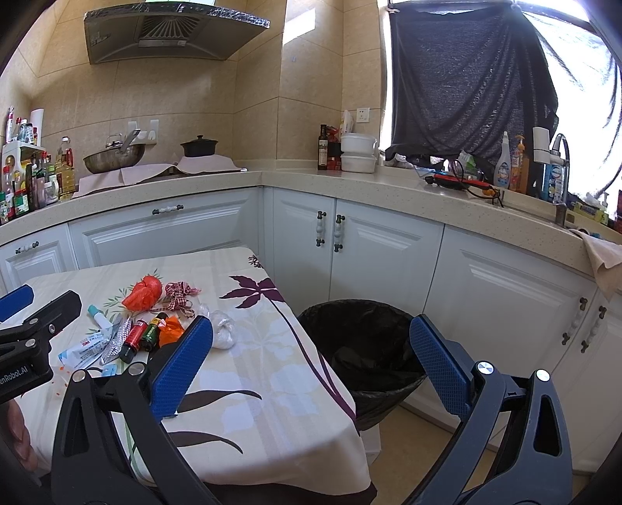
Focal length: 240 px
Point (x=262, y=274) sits 476 mm from the camera.
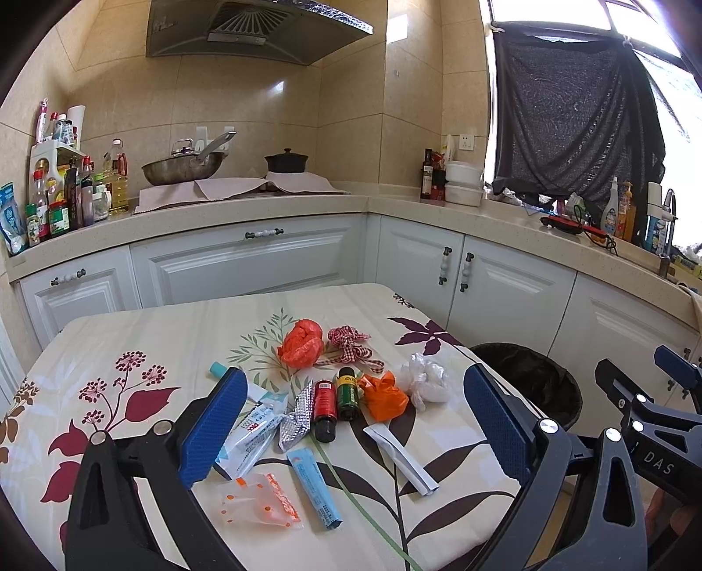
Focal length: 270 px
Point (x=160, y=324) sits 390 mm from the camera.
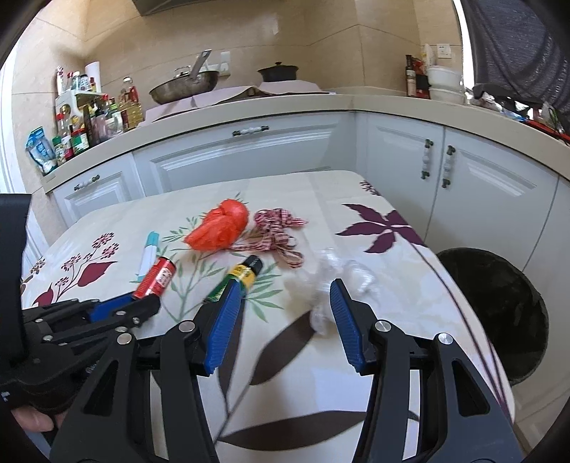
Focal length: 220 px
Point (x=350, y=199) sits 335 mm from the camera.
